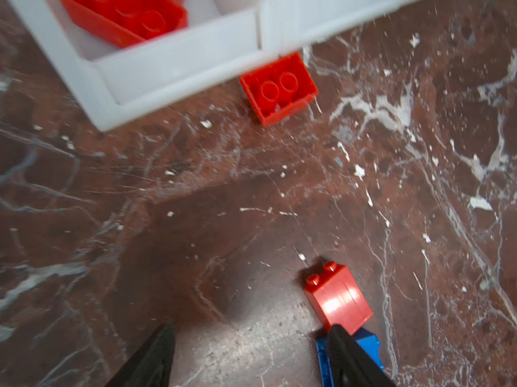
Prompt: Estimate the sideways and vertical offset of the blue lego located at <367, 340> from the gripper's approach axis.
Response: 82 millimetres right, 62 millimetres down

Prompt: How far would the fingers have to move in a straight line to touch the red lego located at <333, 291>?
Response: about 86 millimetres

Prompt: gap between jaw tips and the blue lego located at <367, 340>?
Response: about 111 millimetres

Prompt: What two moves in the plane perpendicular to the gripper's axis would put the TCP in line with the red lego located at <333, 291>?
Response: 58 millimetres right, 33 millimetres down

